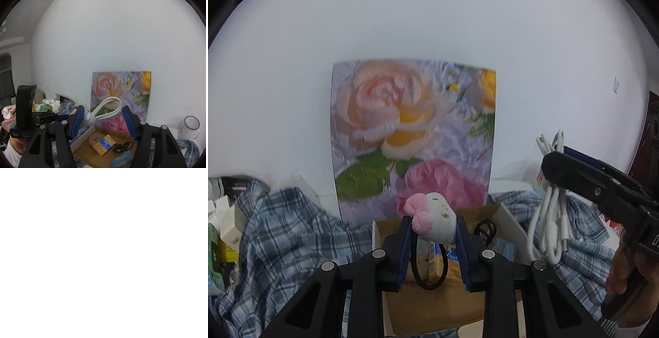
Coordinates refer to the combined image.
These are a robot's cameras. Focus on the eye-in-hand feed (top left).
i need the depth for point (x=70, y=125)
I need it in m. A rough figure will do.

0.07 m

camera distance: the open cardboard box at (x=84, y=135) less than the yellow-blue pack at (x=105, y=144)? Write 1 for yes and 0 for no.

0

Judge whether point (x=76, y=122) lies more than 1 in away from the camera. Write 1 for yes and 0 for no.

1

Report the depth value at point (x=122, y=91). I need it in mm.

331 mm

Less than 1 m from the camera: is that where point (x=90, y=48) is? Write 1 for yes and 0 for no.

1

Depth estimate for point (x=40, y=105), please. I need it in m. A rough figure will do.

0.40 m

